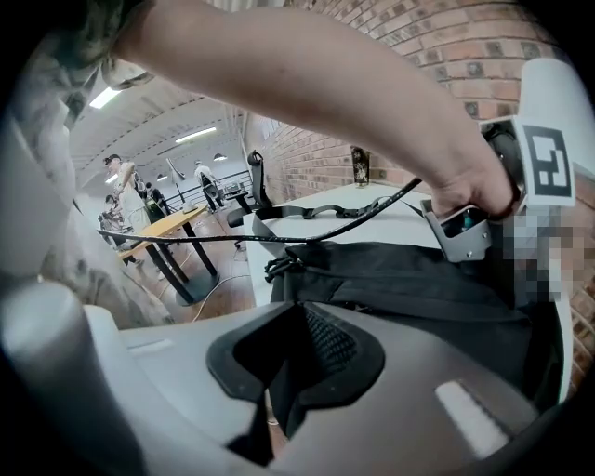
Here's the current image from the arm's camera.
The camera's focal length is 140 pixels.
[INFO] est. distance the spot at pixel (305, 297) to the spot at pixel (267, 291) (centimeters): 6.7
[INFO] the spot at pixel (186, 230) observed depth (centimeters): 113.6
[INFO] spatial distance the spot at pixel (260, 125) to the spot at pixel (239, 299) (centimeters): 270.2
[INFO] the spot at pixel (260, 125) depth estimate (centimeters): 207.6
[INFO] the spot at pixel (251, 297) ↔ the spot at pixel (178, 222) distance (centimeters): 81.7
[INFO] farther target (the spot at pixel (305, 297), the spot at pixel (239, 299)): spot at pixel (239, 299)
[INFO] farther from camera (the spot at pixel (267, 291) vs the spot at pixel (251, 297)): spot at pixel (251, 297)
